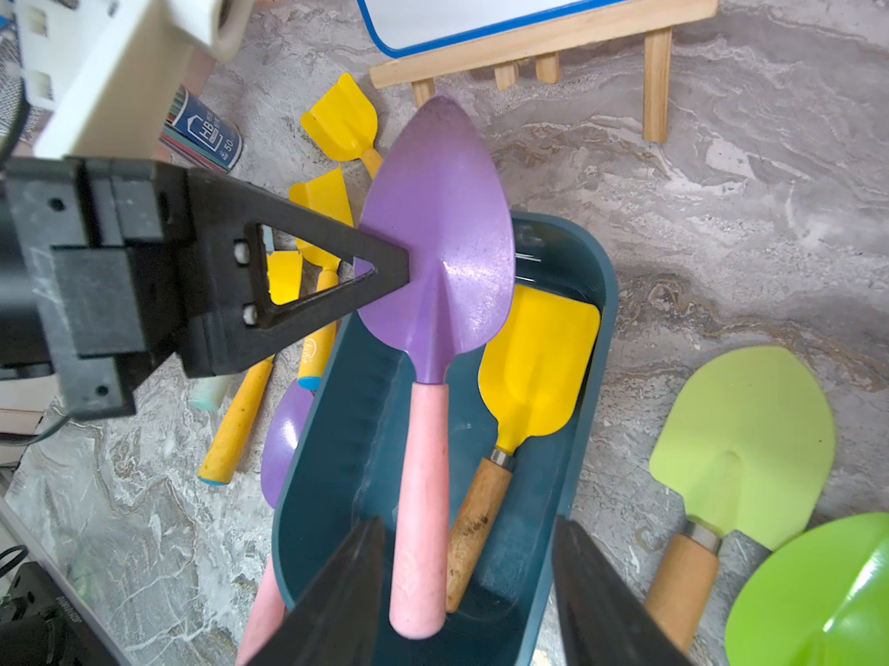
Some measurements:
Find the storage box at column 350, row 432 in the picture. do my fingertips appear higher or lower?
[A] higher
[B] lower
B
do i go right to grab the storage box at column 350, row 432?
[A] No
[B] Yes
A
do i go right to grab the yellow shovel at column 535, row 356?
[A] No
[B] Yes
B
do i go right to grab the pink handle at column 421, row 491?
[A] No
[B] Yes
A
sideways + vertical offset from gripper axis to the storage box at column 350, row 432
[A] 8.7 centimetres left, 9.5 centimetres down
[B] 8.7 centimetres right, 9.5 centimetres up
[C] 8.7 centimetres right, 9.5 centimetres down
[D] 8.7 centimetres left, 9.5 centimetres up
A
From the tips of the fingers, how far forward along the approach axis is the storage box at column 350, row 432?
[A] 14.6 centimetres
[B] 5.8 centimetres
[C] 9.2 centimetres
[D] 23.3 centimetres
A
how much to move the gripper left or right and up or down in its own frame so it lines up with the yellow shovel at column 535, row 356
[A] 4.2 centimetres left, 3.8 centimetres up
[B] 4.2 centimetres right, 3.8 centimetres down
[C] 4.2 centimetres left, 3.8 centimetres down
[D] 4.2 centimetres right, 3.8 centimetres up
B
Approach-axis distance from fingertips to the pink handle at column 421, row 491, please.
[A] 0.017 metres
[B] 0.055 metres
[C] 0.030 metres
B
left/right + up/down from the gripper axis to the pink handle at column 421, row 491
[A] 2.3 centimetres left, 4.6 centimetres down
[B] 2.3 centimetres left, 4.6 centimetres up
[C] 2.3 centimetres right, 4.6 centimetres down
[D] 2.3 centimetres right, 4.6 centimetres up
A
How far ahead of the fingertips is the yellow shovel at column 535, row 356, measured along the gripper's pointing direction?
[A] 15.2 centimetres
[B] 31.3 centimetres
A
